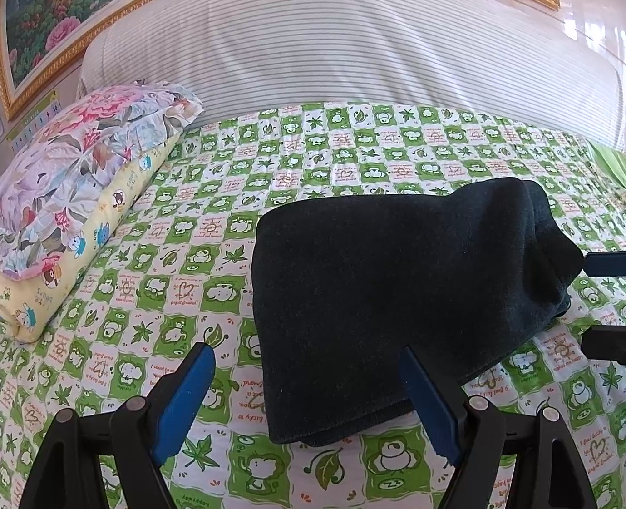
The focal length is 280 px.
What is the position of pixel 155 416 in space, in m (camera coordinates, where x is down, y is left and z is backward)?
(0.046, 0.045, -0.061)

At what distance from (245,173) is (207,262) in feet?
0.585

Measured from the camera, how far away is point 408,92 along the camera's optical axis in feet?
1.433

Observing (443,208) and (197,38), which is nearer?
(443,208)

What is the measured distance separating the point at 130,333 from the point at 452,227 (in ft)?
0.961

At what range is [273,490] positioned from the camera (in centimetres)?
12.4

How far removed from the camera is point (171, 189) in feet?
1.349

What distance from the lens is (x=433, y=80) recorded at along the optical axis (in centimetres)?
41.4

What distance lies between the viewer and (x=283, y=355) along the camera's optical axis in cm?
14.1

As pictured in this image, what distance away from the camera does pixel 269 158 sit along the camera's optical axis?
1.400 feet

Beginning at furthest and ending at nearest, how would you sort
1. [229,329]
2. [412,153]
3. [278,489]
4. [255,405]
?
[412,153]
[229,329]
[255,405]
[278,489]

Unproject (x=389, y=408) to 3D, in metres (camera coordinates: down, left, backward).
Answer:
(0.079, -0.040, -0.124)

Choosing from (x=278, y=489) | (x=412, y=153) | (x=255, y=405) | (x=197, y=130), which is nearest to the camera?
(x=278, y=489)

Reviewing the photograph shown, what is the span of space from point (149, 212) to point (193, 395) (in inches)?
14.69

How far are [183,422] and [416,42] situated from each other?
577mm

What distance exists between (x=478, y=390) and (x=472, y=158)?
0.367 metres

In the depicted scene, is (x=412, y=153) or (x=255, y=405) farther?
(x=412, y=153)

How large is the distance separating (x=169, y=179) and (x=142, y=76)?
0.299 metres

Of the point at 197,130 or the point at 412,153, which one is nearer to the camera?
the point at 412,153

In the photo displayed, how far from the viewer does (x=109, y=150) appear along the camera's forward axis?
319 millimetres

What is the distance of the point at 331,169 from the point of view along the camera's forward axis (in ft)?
1.274

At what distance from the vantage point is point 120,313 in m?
0.243

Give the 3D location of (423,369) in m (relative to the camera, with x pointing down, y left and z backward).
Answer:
(0.039, -0.038, -0.084)
